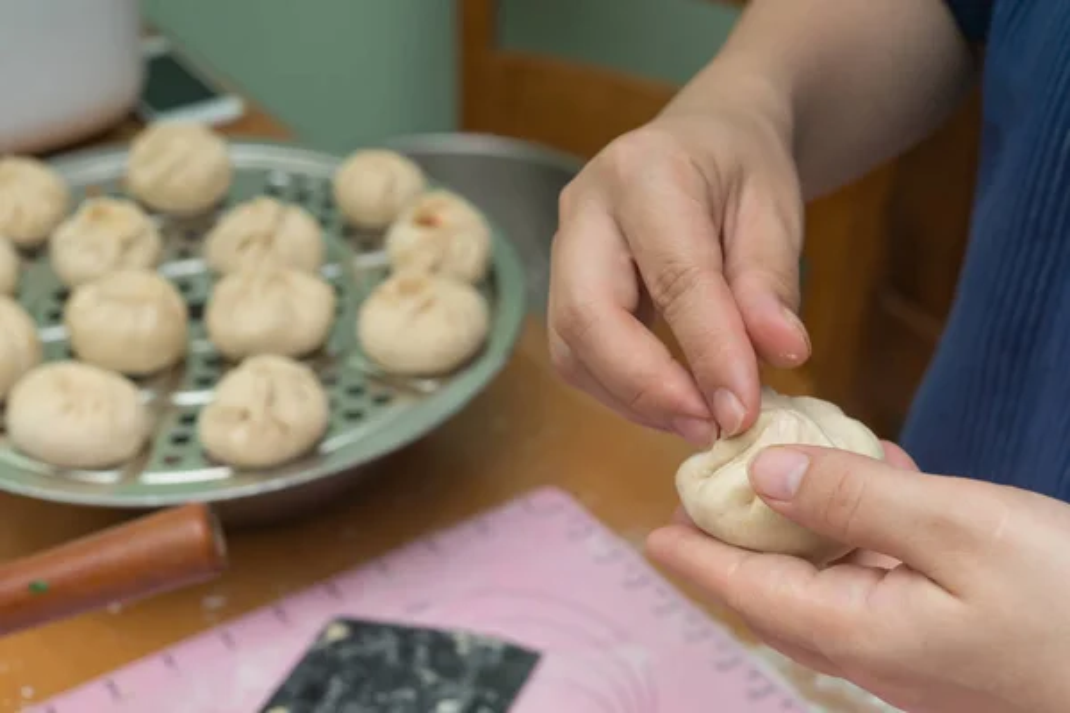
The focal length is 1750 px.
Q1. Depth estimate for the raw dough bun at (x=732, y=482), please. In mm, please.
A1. It's 493 millimetres away.

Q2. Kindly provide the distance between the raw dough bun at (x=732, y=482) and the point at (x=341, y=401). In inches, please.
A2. Straight line: 7.2 inches.

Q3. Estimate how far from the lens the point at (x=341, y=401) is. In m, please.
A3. Roughly 0.626 metres from the viewpoint.

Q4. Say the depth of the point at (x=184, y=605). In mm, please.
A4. Close to 590 millimetres.

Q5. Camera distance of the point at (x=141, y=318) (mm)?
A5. 624 millimetres from the camera.

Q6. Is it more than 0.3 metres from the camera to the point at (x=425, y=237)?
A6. yes

